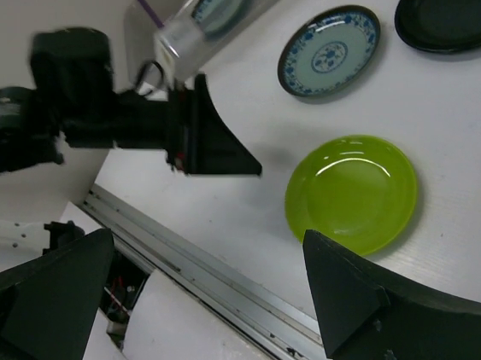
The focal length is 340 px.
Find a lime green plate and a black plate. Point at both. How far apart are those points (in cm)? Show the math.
Lime green plate: at (351, 192), depth ≈ 39.5 cm
Black plate: at (440, 22), depth ≈ 39.4 cm
Difference in the image plane ≈ 22.8 cm
Depth difference = 39.5 − 39.4 = 0.1 cm
Total distance = √(difference in the image plane² + depth difference²) = √(22.8² + 0.1²) = 22.8 cm
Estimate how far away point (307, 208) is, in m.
0.422
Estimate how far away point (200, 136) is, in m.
0.334
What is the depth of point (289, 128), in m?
0.490
